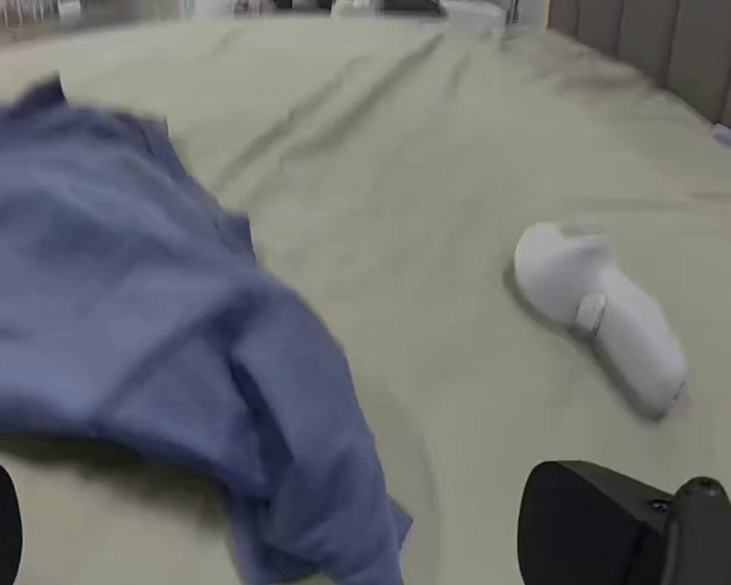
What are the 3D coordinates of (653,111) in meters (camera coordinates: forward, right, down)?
(0.586, 0.450, -0.254)

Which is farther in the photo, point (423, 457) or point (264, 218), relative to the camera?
point (264, 218)

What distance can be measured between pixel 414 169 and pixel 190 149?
195 millimetres

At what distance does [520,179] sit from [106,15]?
572.2 centimetres

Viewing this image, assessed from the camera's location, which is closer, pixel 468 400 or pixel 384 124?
pixel 468 400

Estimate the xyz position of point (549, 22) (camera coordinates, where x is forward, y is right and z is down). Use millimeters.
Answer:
(1045, 529, -693)

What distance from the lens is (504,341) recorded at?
0.243 metres

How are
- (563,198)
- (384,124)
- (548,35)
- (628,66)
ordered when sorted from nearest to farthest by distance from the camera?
1. (563,198)
2. (384,124)
3. (628,66)
4. (548,35)

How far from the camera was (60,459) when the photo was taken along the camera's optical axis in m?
0.159

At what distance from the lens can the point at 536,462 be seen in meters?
0.191

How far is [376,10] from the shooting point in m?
3.119

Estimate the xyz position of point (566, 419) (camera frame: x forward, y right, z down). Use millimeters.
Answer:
(209, 99, 61)

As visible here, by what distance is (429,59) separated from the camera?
2.160 ft

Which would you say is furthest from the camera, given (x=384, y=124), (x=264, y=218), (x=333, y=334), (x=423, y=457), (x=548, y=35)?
(x=548, y=35)

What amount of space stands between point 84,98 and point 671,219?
0.674m

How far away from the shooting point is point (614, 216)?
0.351 meters

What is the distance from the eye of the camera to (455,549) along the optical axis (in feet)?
0.528

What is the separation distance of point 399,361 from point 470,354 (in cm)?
3.8

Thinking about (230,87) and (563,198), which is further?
(230,87)

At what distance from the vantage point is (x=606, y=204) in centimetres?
36.4

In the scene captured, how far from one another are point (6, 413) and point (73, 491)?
44 mm

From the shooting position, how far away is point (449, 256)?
29.1 centimetres

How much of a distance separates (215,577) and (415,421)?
106 millimetres
